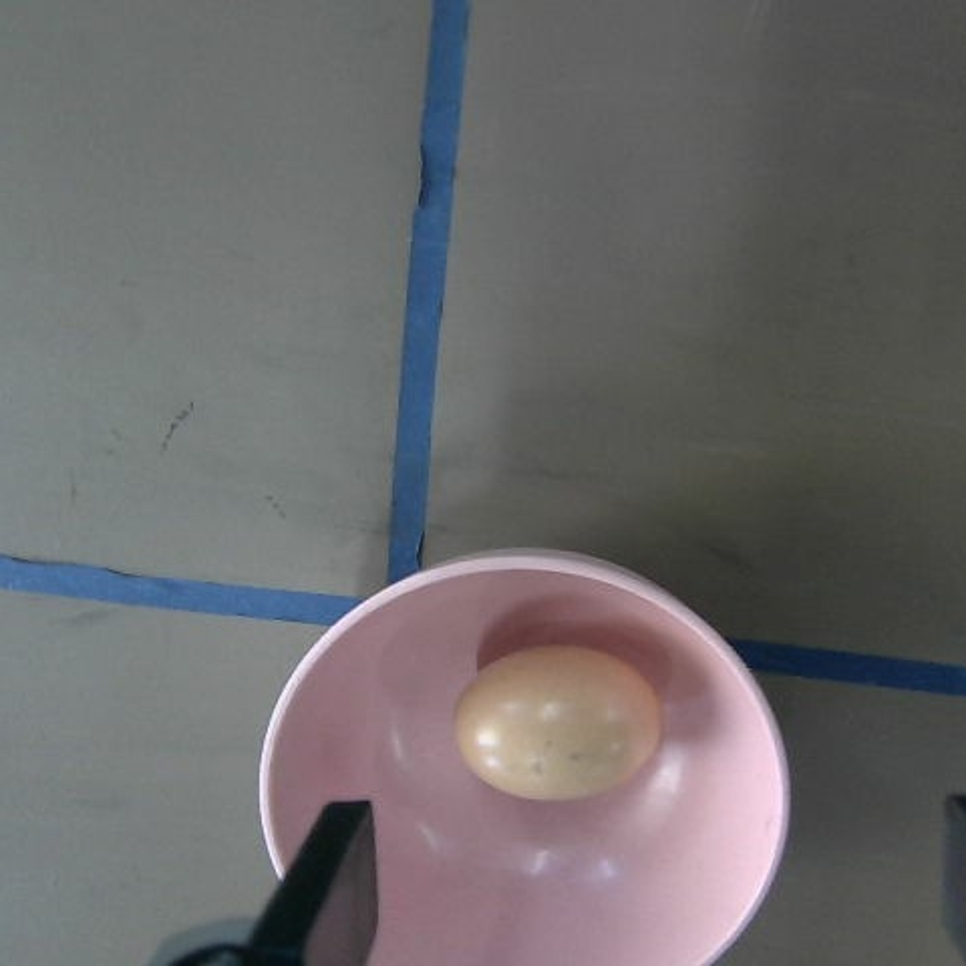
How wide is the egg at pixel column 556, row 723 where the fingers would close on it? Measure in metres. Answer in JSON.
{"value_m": 0.057}
